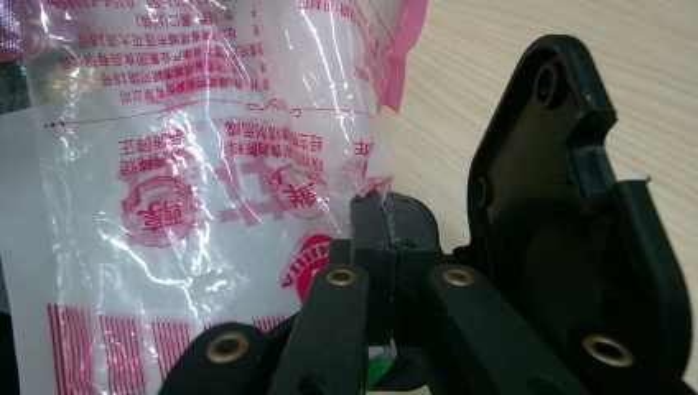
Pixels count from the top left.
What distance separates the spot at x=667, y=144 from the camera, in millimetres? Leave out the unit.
222
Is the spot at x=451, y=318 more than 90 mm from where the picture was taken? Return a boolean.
false
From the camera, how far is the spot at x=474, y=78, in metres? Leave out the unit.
0.275
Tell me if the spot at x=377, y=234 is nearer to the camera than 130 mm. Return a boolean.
true
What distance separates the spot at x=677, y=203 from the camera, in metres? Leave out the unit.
0.205
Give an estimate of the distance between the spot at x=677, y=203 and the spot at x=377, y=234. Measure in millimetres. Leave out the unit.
216
